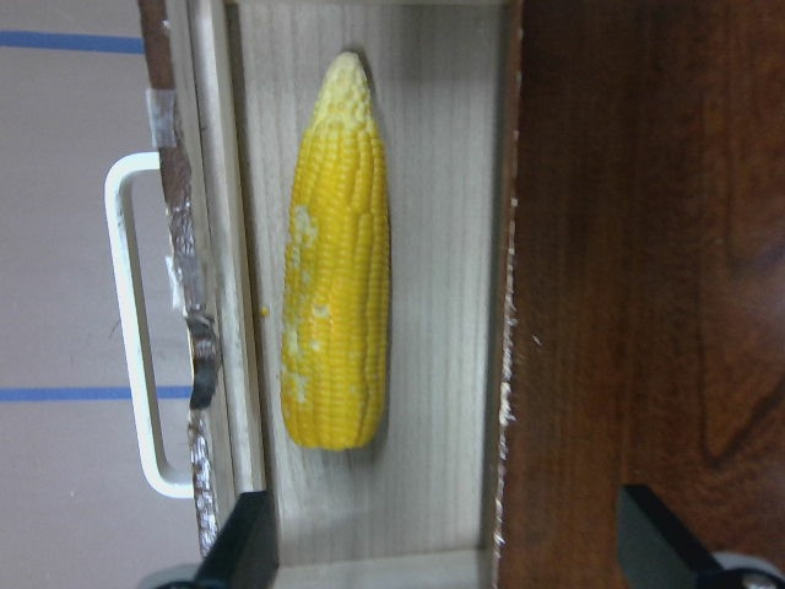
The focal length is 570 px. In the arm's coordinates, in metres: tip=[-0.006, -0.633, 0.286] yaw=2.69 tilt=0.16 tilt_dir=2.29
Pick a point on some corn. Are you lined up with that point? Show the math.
Corn: pixel (336, 295)
Going straight down, the gripper lands at: (389, 380)
Gap right in the image ≈ -0.024 m
Gap up in the image ≈ 0.044 m
Image right, in the arm's axes = (cos(yaw), sin(yaw)) = (cos(2.69), sin(2.69)) = (-0.900, 0.436)
Image up, in the arm's axes = (-sin(yaw), cos(yaw)) = (-0.436, -0.900)
Move = gap right × image right + gap up × image up = -0.024 × (-0.900, 0.436) + 0.044 × (-0.436, -0.900) = (0.002, -0.050) m
New position = tip + move = (-0.006, -0.633) + (0.002, -0.050) = (-0.004, -0.683) m
Distance to move = √(0.002² + (-0.050)²) = 0.050 m
Lined up (within 0.02 m)? 0.050 ≥ 0.02, so no
